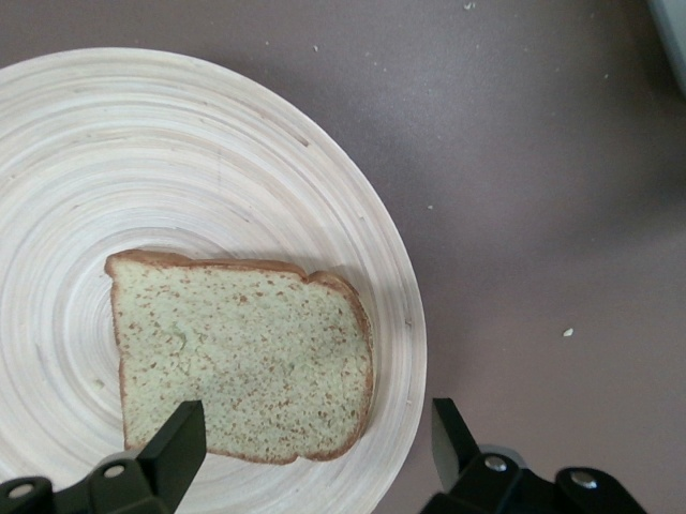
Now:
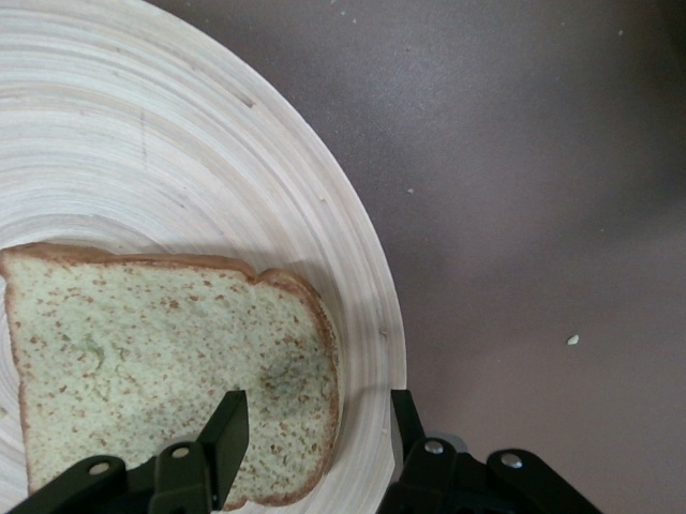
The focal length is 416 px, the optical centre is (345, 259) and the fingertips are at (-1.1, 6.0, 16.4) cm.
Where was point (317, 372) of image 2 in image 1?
[356, 352]
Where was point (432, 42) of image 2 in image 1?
[448, 85]
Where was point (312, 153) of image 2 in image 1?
[354, 182]
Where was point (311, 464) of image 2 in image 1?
[350, 426]
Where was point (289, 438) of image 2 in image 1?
[333, 406]
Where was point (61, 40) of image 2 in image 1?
[162, 96]
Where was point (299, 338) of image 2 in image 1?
[342, 326]
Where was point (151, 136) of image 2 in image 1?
[225, 167]
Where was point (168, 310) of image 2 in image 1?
[239, 303]
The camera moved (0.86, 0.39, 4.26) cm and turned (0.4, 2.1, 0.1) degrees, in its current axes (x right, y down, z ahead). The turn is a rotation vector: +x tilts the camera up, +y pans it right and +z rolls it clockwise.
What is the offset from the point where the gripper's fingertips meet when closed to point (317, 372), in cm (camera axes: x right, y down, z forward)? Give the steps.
Match in image 1: (356, 352)
Lens distortion: small
With the camera's turn undone = (356, 352) rotated by (-0.4, -2.1, -0.1) degrees = (341, 355)
Disparity in x = 341 - 317 = 24 px
Pixels from centre = 341 - 345 = -4 px
Depth = (focal length × move right - pixels from centre × move ahead) / disparity = (416 × 0.86 - (-4) × 4.26) / 24 = (357.76 - (-17.04)) / 24 = 374.8 / 24 = 15.6 cm
Right of the camera = (x - centre x) × depth / focal length = (317 - 345) × 15.6 / 416 = -1.1 cm
Down from the camera = (y - centre y) × depth / focal length = (372 - 259) × 15.6 / 416 = 4.2 cm
From the fingertips = (right, down, depth) - fingertips = (-1.1, 4.2, 15.6) - (-1.1, 6.0, 16.4) = (0.0, -1.8, -0.8) cm
If I closed now, would that point be between the fingertips? maybe
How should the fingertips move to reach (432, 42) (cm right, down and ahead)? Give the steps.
Match in image 1: (448, 85)
Lens distortion: small
With the camera's turn undone = (448, 85) rotated by (-0.4, -2.1, -0.1) degrees = (431, 90)
Disparity in y = 90 - 42 = 48 px
Pixels from centre = 90 - 259 = -169 px
Depth = (focal length × move down - pixels from centre × move ahead) / disparity = (416 × 0.39 - (-169) × 4.26) / 48 = (162.24 - (-719.94)) / 48 = 882.18 / 48 = 18.4 cm
Right of the camera = (x - centre x) × depth / focal length = (432 - 345) × 18.4 / 416 = 3.8 cm
Down from the camera = (y - centre y) × depth / focal length = (42 - 259) × 18.4 / 416 = -9.6 cm
From the fingertips = (right, down, depth) - fingertips = (3.8, -9.6, 18.4) - (-1.1, 6.0, 16.4) = (4.9, -15.6, 2.0) cm
If I closed now, would that point be between the fingertips? no
